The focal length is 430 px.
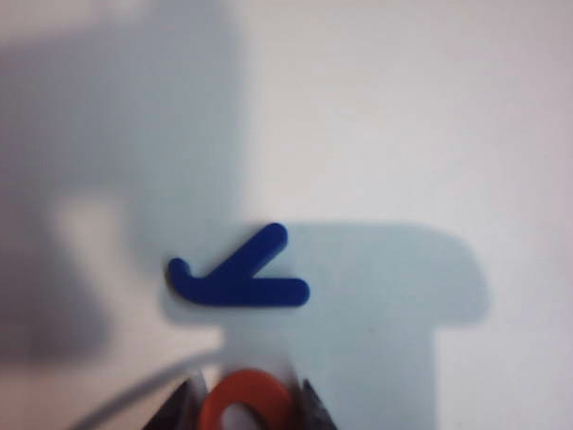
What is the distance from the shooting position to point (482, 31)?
129 millimetres

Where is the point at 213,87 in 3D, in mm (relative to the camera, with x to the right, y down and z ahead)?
(-21, -37, 125)

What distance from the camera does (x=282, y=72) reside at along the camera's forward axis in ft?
0.413

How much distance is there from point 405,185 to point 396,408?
57mm

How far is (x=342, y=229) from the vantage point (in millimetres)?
114

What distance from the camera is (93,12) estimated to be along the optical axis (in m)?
0.131

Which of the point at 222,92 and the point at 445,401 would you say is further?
the point at 222,92

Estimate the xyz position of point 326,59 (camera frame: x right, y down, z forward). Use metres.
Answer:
(0.012, -0.046, 0.127)

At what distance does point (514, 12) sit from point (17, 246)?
0.157 m

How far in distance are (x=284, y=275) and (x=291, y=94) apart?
0.052 metres

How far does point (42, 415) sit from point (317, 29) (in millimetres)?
127

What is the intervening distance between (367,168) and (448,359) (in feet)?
0.174

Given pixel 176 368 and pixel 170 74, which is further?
pixel 170 74

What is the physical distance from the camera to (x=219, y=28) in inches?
5.10

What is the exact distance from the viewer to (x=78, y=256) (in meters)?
0.113

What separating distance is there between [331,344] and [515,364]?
45 mm

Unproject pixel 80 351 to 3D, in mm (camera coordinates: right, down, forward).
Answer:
(-51, 34, 107)

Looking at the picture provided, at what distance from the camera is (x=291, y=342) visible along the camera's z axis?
0.107 meters

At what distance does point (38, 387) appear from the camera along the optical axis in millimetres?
105

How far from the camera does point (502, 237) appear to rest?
11.3 centimetres

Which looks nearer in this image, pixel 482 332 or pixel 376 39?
pixel 482 332
